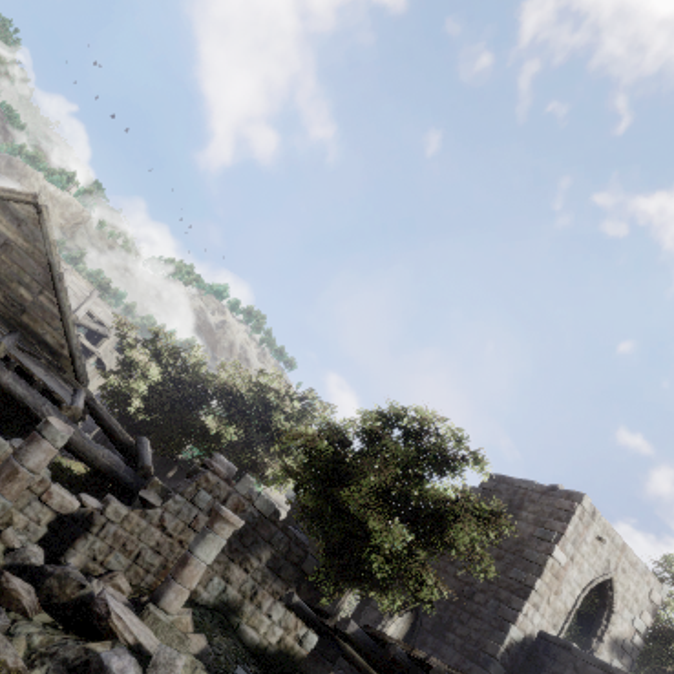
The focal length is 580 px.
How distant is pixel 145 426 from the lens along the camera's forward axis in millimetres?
28307

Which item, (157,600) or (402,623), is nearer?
(157,600)

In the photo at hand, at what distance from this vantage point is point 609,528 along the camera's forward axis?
2170cm

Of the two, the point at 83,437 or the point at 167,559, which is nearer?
the point at 167,559

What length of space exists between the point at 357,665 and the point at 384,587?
249 cm

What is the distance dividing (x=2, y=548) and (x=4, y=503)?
1888 mm

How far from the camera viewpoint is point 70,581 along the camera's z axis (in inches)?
349

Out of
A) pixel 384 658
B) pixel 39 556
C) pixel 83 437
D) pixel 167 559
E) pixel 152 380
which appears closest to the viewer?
pixel 39 556

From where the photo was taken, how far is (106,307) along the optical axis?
36391mm

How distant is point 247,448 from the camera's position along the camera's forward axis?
2738 centimetres

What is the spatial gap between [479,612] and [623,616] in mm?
5600

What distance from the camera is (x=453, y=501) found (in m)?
14.8

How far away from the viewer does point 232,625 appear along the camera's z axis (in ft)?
43.1

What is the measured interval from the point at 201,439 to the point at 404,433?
13.8 meters

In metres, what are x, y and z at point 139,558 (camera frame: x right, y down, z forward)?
(-4.28, 4.76, 12.06)

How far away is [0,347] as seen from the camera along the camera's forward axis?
12642 mm

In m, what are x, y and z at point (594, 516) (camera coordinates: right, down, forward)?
(8.62, 6.18, 21.32)

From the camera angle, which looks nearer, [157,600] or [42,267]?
[157,600]

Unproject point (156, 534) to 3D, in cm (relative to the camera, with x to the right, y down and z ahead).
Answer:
(-398, 431, 1227)

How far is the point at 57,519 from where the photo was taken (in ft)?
36.6

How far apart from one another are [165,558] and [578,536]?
47.9 ft

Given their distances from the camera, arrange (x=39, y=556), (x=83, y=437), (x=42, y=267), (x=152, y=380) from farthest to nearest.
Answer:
(x=152, y=380)
(x=42, y=267)
(x=83, y=437)
(x=39, y=556)

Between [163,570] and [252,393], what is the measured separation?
15089mm
